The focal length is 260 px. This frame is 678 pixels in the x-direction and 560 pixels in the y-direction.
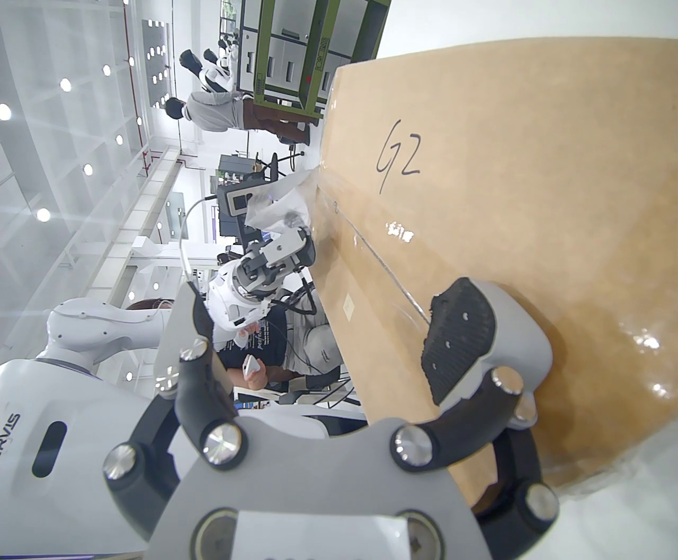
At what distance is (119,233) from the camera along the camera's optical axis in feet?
16.593

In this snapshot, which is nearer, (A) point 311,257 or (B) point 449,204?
(B) point 449,204

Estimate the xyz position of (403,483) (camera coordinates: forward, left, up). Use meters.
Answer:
(0.049, -0.014, -0.042)

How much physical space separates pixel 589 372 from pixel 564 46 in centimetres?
9.9

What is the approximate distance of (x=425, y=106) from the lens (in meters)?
0.126

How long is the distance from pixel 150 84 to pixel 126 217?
301.4 cm

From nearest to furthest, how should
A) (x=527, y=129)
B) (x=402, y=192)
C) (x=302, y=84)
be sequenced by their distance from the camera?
1. (x=527, y=129)
2. (x=402, y=192)
3. (x=302, y=84)

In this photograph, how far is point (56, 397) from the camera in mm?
333

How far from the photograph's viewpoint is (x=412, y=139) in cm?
13.8

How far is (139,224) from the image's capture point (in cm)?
525.0

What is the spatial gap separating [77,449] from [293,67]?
2.074 metres

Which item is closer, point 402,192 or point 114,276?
point 402,192

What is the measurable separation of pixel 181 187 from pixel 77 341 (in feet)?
21.950

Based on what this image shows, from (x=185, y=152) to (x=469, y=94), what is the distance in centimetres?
739.1

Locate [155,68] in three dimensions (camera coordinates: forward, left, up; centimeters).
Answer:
(506.8, 380.2, 441.9)

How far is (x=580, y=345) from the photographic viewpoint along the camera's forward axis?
0.067 m

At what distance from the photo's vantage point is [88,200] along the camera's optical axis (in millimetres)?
4354

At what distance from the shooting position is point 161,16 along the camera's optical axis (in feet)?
14.427

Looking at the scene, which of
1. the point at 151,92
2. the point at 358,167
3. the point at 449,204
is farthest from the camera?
the point at 151,92

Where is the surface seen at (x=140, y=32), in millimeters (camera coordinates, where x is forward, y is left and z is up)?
(4586, 3874, 4902)

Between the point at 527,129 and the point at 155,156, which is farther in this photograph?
the point at 155,156

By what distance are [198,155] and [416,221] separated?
23.715 feet

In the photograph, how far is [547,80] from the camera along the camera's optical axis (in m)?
0.074
